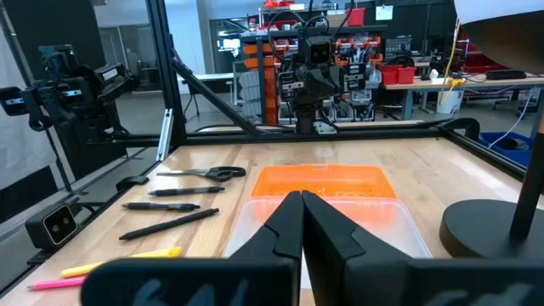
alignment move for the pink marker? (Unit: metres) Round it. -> left by 0.24, then down by 0.19
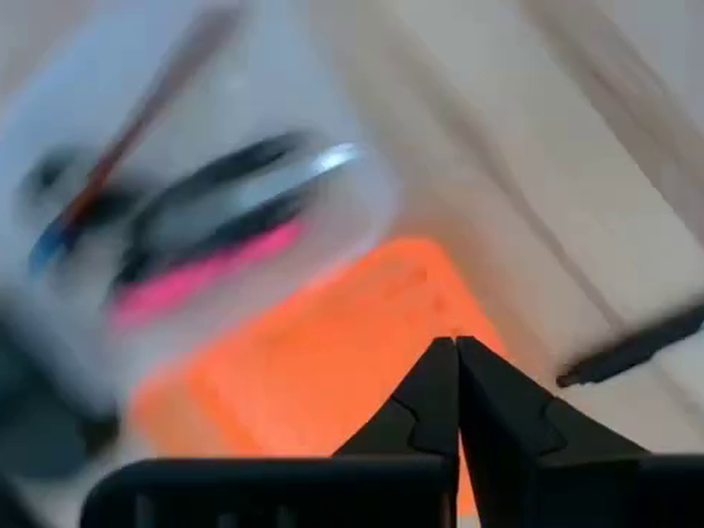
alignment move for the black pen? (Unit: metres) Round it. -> right by 0.09, then down by 0.05
